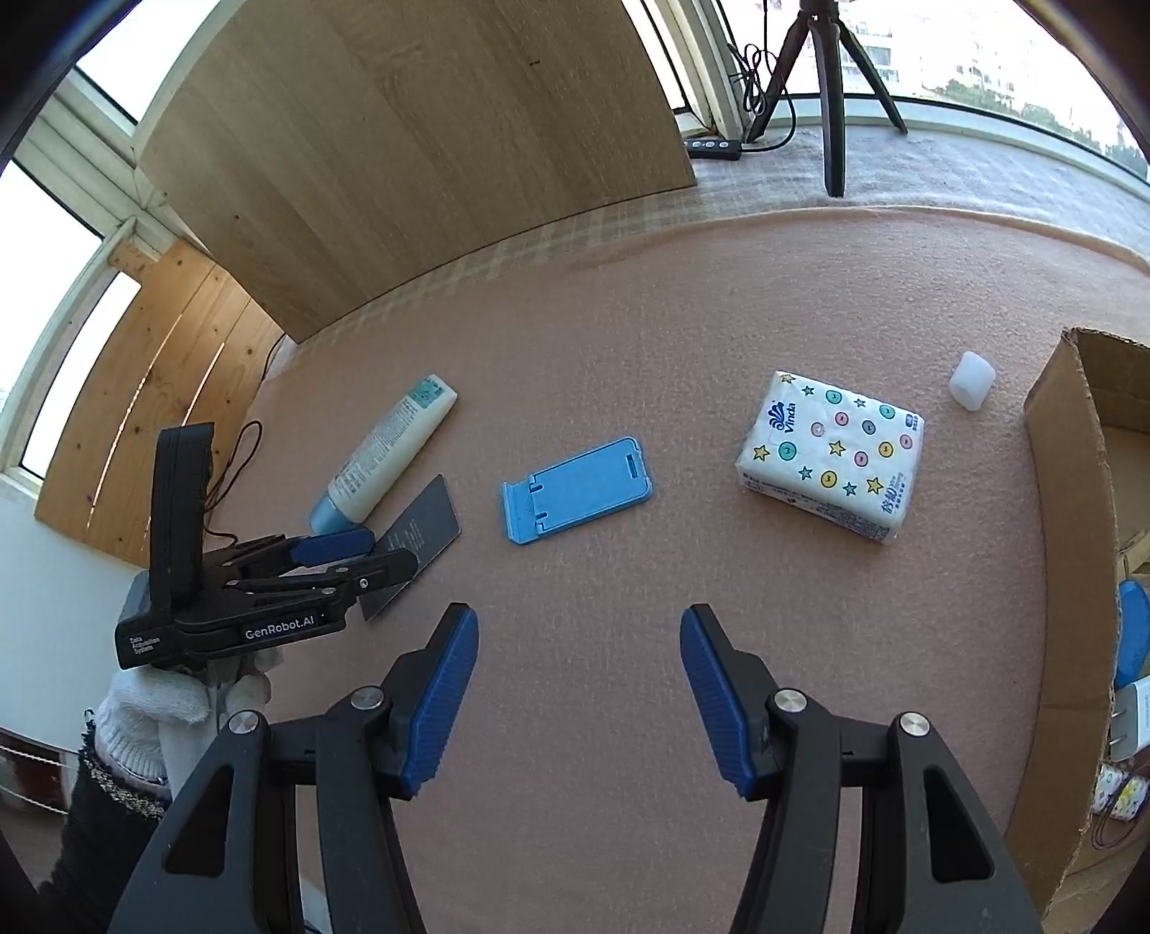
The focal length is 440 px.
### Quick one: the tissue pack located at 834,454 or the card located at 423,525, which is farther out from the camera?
card

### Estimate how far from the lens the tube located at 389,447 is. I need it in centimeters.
27.7

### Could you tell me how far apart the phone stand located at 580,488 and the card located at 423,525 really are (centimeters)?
10.9

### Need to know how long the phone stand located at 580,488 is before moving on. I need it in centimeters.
7.8

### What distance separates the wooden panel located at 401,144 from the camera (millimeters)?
276

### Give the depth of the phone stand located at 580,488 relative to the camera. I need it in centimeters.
22.4

